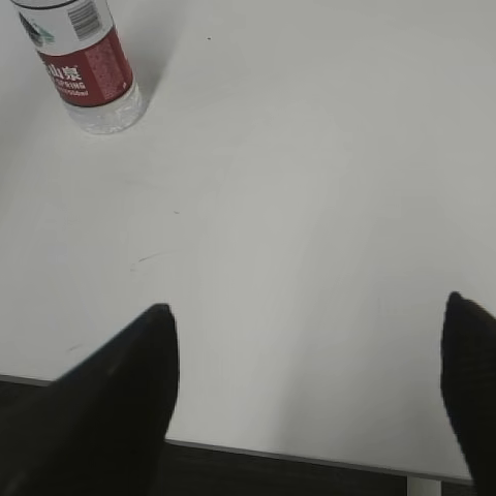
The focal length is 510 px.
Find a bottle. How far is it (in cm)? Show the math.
Pixel: (71, 33)
Endpoints: (48, 73), (119, 41)
Size in pixels = √((119 - 48)² + (73 - 41)²) = 78 px
Real size ≈ 5.8 cm
Distance = focal length × real size / size in pixels = 510 × 5.8 / 78 = 37.9 cm
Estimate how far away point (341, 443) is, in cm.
30.9
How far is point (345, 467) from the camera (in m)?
0.305
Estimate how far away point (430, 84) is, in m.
0.483
